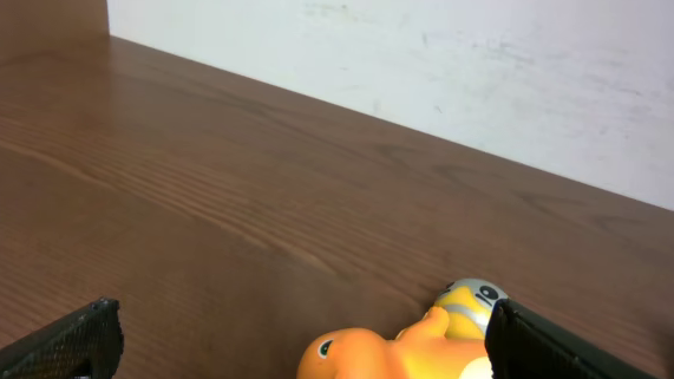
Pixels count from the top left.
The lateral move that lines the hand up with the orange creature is 6.9 cm right.
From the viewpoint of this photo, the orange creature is 20.9 cm away.
